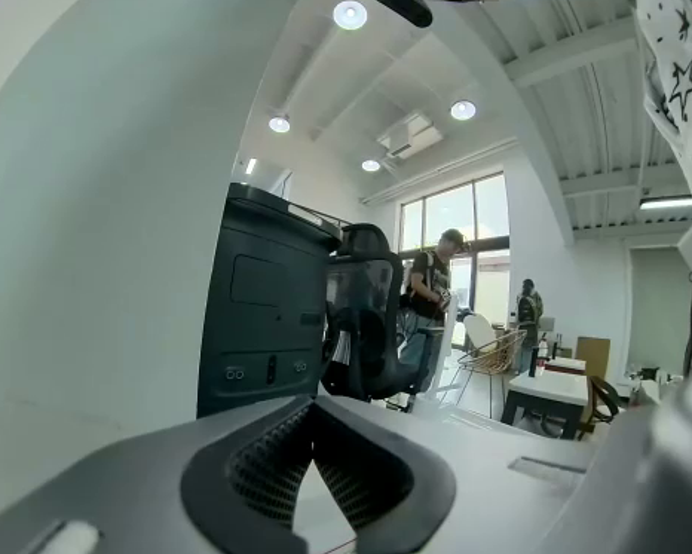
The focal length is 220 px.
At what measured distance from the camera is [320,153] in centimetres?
598.1

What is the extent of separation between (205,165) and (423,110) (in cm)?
595.4

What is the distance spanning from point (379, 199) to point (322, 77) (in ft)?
12.63

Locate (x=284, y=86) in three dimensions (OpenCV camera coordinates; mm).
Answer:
(-1307, -4567, 4327)

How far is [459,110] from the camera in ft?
12.85

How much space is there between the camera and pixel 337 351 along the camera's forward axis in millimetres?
1054

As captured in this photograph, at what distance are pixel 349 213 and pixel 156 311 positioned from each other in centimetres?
697.8

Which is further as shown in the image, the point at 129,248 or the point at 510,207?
the point at 510,207

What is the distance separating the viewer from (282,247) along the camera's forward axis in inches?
24.56

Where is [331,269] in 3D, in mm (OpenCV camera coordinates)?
(-70, -38, 1127)

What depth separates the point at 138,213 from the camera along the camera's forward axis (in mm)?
217

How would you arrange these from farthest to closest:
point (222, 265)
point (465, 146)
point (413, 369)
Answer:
point (465, 146)
point (413, 369)
point (222, 265)

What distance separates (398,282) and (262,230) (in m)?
0.59

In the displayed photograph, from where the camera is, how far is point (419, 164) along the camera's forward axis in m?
5.71

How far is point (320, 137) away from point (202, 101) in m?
6.52

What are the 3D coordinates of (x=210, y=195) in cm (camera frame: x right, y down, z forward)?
(-19.6, -12.4, 28.4)

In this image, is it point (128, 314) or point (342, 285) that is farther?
point (342, 285)

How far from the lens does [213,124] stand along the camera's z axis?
0.28m

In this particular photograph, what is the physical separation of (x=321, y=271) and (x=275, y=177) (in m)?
5.80

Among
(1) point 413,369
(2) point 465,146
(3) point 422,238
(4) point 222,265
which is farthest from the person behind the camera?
(3) point 422,238

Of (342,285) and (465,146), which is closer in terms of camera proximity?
(342,285)

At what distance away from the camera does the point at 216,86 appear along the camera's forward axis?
27.0cm

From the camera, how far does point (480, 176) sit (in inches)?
191.76
